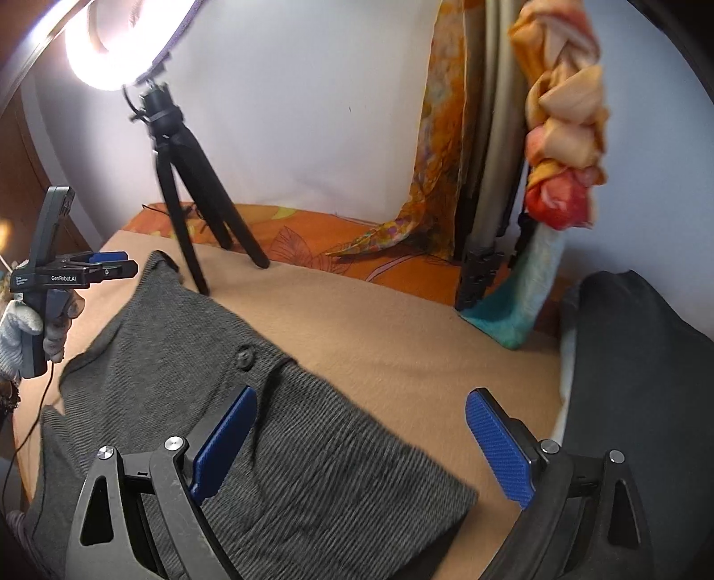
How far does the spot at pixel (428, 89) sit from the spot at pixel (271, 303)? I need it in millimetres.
207 mm.
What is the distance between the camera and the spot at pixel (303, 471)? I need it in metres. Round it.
0.13 m.
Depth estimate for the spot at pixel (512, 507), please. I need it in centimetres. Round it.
12 cm.
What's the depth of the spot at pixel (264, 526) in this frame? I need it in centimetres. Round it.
11 cm.
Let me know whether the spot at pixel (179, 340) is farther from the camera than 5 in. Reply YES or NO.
YES.
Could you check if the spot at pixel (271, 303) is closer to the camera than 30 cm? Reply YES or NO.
YES.
